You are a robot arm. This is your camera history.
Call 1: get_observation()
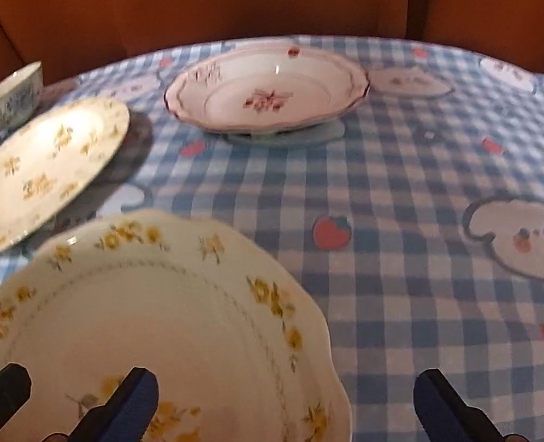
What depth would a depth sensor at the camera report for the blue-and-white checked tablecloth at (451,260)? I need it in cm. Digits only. 18.0
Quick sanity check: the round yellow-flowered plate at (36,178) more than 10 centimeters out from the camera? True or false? True.
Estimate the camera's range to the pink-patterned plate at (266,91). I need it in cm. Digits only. 30.9
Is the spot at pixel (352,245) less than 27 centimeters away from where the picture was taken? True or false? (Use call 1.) True.
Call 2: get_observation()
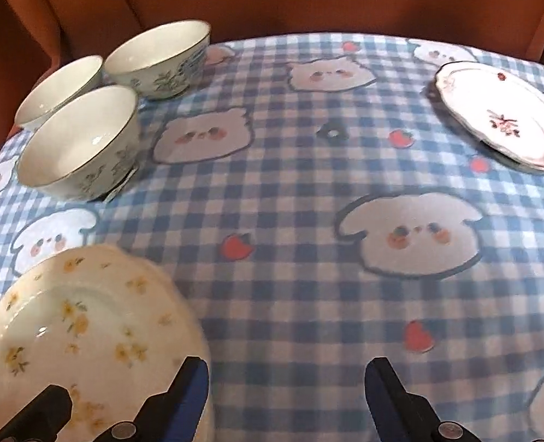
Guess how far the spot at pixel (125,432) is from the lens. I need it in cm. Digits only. 6.6
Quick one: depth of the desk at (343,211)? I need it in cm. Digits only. 25.2
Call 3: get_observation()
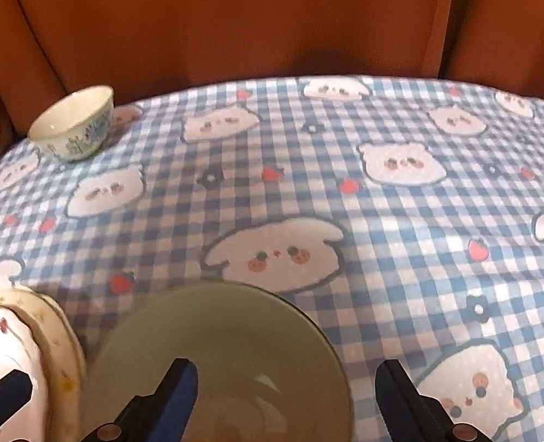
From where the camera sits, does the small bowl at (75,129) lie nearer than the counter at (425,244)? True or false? False.
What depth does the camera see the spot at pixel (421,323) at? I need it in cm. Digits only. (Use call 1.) 15.7
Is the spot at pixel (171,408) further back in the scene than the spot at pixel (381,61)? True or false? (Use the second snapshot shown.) False.
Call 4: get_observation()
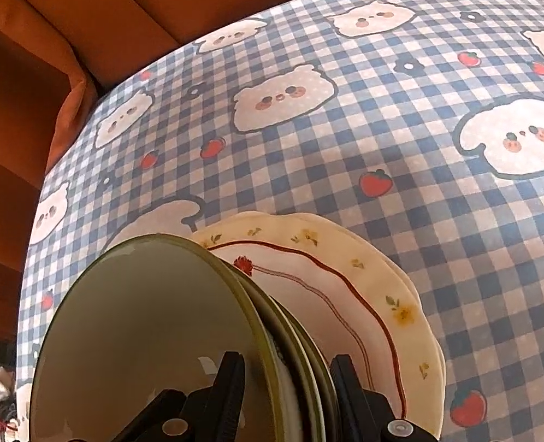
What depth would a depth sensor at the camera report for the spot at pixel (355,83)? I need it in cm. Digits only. 28.3
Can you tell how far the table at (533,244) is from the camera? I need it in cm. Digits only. 17.0
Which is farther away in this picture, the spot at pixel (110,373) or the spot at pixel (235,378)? spot at pixel (110,373)
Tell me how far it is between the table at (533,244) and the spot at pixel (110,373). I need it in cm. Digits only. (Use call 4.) 25.0
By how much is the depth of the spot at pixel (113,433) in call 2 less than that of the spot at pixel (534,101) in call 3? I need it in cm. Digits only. 40.5
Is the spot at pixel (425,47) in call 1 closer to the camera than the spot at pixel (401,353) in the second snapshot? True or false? False.
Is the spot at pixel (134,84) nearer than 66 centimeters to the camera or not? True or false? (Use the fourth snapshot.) True.
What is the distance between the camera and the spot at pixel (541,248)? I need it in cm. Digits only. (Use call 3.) 27.1
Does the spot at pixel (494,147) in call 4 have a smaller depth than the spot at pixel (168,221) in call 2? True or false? True.
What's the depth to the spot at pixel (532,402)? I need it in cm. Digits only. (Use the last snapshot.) 12.9
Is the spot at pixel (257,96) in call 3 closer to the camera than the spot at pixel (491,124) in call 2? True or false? False.
